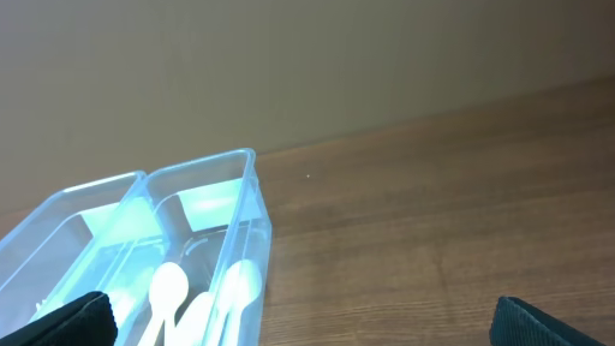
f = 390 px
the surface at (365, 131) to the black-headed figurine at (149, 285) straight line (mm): Not in the image
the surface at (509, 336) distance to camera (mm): 88
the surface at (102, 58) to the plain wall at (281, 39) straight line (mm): 276
